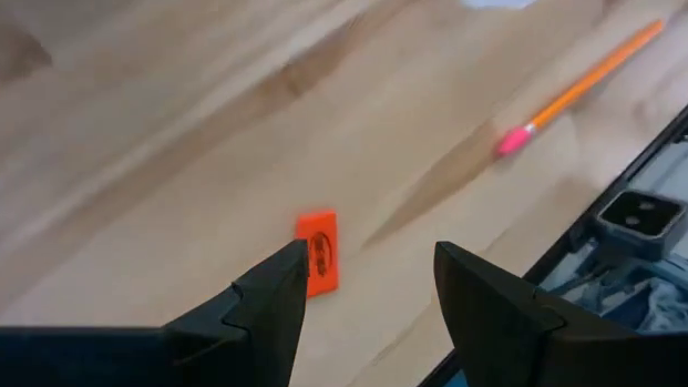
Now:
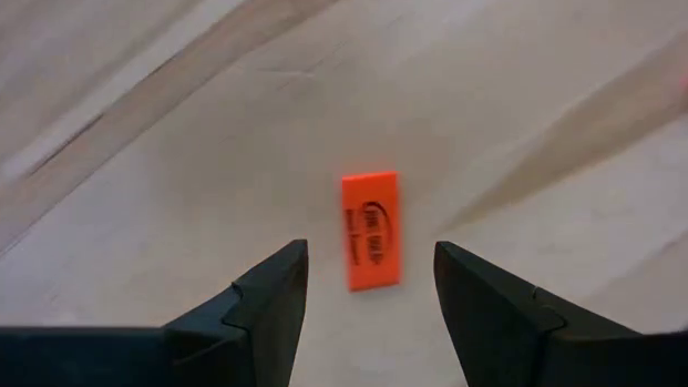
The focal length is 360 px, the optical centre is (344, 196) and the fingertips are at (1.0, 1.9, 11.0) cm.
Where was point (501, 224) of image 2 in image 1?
[396, 243]
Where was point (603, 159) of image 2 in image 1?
[453, 193]
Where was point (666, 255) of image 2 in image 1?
[490, 253]
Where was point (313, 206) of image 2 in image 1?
[276, 237]
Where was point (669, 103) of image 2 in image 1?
[485, 156]
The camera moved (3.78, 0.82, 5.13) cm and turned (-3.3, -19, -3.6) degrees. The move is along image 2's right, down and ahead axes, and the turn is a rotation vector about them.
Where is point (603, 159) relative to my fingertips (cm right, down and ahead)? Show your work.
In image 1: (453, 193)
Lens distortion: small, but there's too little parallax to triangulate reliably
Estimated depth ≈ 14.8 cm
Right of the camera ≈ 10.8 cm
Down from the camera ≈ -1.6 cm
From the fingertips = (right, down, depth) - fingertips = (10.8, -1.6, 14.8) - (1.0, 1.9, 11.0) = (9.8, -3.5, 3.8) cm
Between the fingers? no
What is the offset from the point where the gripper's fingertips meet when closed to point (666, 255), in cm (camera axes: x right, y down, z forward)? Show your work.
In image 1: (490, 253)
Lens distortion: small, but there's too little parallax to triangulate reliably
Estimated depth ≈ 16.9 cm
Right of the camera ≈ 15.3 cm
Down from the camera ≈ 2.8 cm
From the fingertips = (right, down, depth) - fingertips = (15.3, 2.8, 16.9) - (1.0, 1.9, 11.0) = (14.3, 0.9, 5.9) cm
Between the fingers? no
